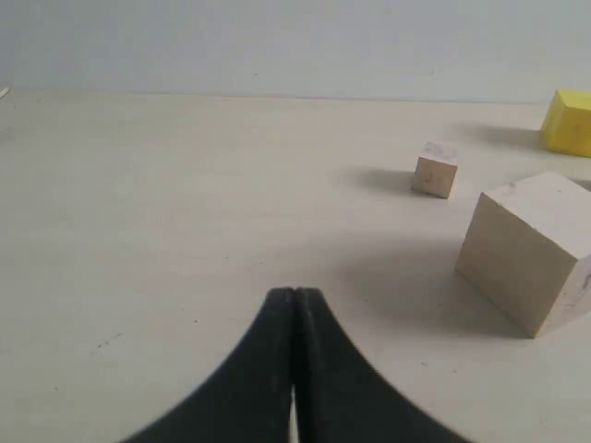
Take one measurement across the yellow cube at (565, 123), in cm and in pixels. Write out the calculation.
True size: about 8.2 cm
Opposite edges: (565, 89), (565, 153)
Apparent size = 153 - 89 = 64 px
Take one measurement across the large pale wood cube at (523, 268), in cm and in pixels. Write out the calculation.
True size: about 11.3 cm
Opposite edges: (523, 179), (523, 329)
Apparent size = 329 - 179 = 150 px
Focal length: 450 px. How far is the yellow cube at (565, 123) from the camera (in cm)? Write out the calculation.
Depth = focal length * true size / apparent size = 450 * 8.2 / 64 = 57.7 cm
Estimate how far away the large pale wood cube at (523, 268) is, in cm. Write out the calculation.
Depth = focal length * true size / apparent size = 450 * 11.3 / 150 = 33.9 cm
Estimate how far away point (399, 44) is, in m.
0.628
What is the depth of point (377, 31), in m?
0.617
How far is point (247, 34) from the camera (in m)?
0.614
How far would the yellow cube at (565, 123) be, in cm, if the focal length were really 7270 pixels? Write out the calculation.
Depth = focal length * true size / apparent size = 7270 * 8.2 / 64 = 931.5 cm
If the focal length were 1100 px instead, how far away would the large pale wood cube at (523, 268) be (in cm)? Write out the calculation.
Depth = focal length * true size / apparent size = 1100 * 11.3 / 150 = 82.9 cm
